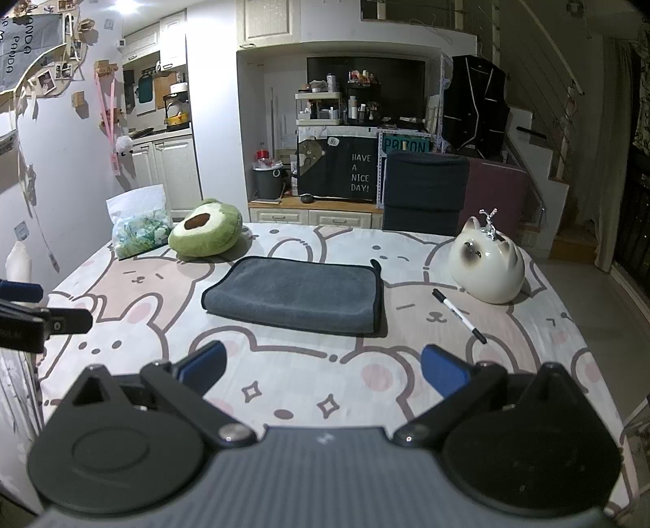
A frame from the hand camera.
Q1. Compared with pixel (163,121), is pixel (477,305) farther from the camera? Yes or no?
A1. No

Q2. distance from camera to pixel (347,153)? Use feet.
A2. 7

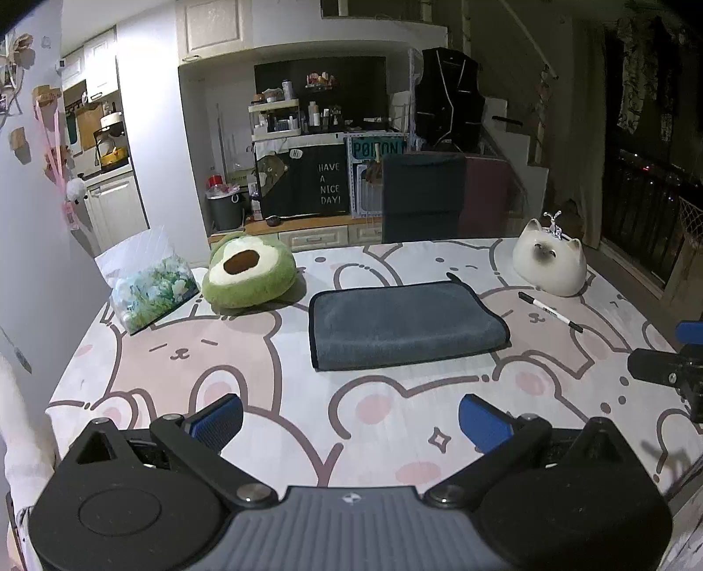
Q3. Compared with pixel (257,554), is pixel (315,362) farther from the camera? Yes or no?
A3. Yes

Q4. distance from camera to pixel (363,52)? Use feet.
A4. 6

